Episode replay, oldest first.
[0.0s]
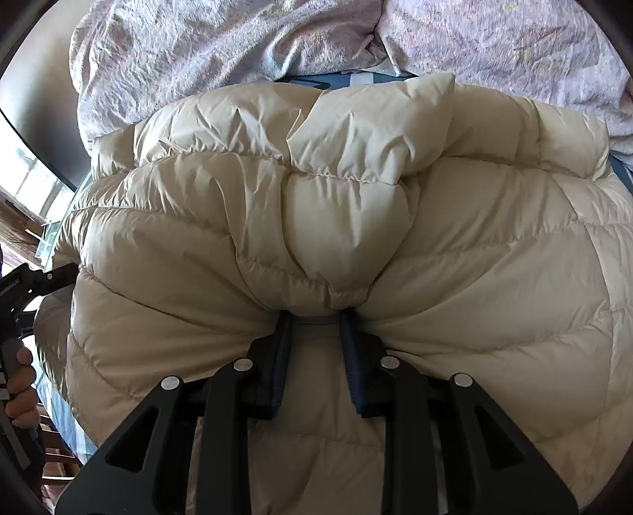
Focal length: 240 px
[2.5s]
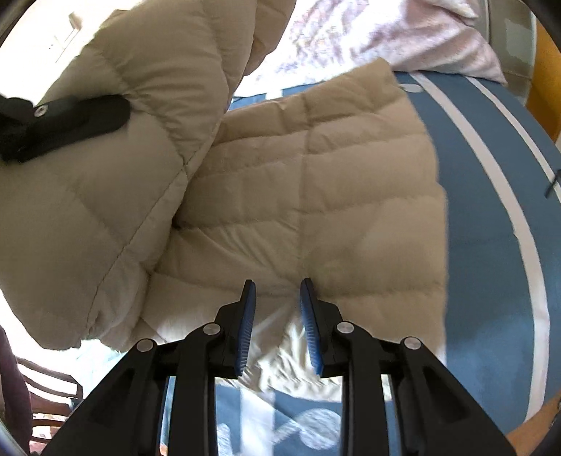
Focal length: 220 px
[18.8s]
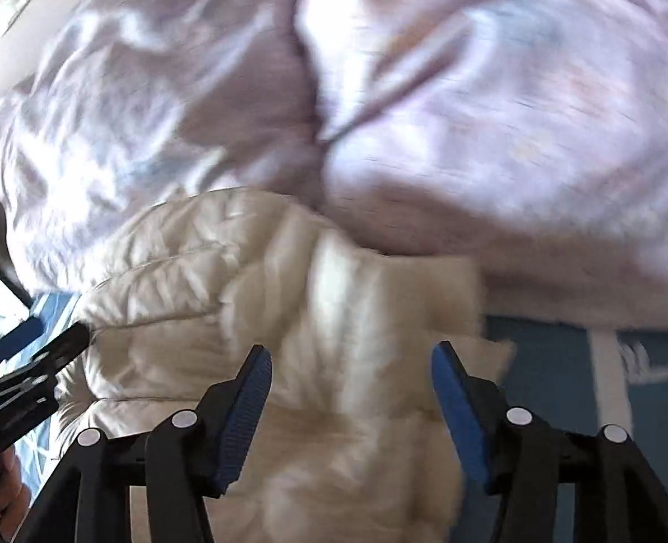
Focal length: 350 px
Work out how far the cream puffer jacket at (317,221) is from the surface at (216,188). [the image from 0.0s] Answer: 44 millimetres
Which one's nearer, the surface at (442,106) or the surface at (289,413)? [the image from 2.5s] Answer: the surface at (289,413)
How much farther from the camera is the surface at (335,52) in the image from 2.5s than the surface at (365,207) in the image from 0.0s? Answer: 184 millimetres
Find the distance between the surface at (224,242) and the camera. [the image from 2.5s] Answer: 168 millimetres
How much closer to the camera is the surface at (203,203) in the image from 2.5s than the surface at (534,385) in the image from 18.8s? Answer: 29 millimetres
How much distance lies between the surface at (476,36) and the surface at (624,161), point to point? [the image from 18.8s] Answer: 123 millimetres
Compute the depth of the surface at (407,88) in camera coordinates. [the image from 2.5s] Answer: 244 millimetres
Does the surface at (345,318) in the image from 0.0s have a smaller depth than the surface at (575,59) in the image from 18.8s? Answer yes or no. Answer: yes
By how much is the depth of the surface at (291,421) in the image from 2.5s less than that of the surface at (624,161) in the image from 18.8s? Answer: 36 millimetres
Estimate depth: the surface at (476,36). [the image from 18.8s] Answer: 161 millimetres
